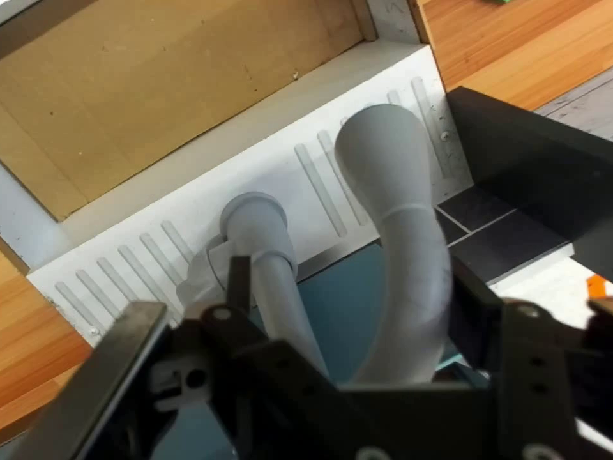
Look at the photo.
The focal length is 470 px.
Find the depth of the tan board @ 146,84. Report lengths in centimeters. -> 37.6 cm.
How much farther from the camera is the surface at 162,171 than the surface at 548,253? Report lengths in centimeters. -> 9.0 cm.
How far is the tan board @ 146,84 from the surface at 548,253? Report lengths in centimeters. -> 31.7 cm.
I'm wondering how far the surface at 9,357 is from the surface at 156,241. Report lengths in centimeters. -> 15.0 cm.
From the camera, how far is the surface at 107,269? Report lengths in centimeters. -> 33.8 cm.
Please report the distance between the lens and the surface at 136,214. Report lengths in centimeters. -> 32.6 cm.
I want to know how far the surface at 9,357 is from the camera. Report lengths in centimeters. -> 34.6 cm.
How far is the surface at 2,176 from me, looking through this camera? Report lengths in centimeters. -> 36.2 cm.
